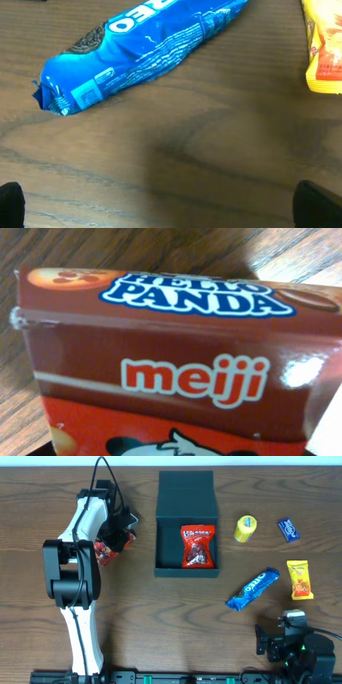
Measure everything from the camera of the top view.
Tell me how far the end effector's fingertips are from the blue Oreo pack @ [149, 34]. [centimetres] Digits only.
12.9
